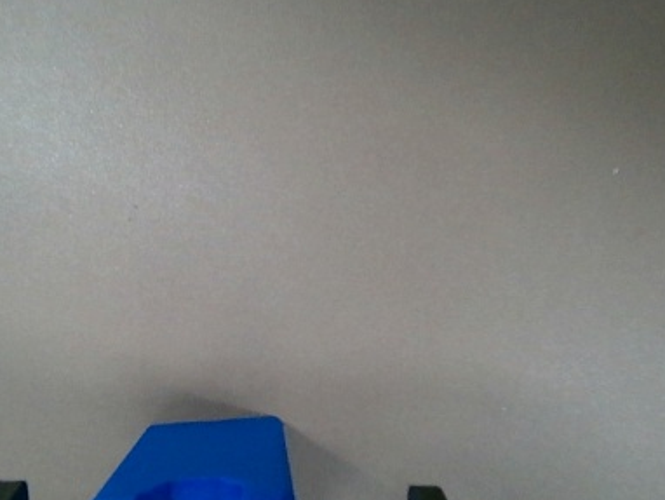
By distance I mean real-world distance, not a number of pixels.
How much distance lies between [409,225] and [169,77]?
94 millimetres

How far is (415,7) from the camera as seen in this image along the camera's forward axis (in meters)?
0.229

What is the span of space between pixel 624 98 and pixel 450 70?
0.060 meters

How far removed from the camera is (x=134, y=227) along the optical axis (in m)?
0.217

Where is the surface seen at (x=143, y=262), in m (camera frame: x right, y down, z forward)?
(-0.062, 0.004, 0.217)

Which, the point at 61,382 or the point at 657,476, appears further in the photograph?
the point at 657,476

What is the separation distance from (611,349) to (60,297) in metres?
0.184

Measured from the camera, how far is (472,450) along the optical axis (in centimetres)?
22.6

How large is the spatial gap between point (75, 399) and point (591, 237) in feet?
0.589

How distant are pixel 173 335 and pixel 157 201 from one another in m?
0.045

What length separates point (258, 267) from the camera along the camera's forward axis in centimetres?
22.1

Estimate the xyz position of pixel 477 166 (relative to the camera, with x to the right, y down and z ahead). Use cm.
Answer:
(4.8, -2.8, 23.0)

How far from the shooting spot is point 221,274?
0.219m

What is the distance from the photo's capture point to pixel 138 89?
0.716 feet

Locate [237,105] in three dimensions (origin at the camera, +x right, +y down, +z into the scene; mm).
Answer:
(-32, -48, 222)

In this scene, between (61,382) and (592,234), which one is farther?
(592,234)

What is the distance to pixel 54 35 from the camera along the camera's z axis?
21.6 cm

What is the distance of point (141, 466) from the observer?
0.168m

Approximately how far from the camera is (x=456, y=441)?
8.89 inches

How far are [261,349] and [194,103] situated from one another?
0.084 metres
